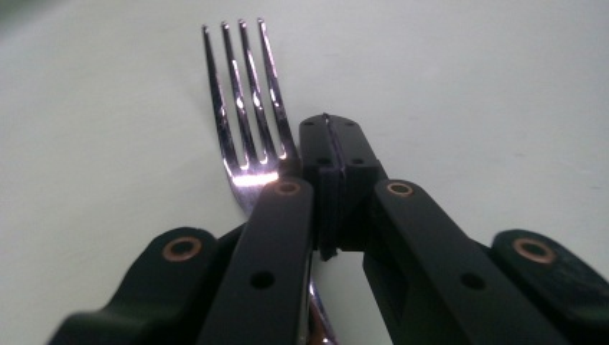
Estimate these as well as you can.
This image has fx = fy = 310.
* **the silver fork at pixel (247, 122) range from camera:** 4.0 inches
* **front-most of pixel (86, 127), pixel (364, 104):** Pixel (86, 127)
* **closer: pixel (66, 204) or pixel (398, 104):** Pixel (66, 204)
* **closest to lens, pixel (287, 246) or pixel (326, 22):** Pixel (287, 246)
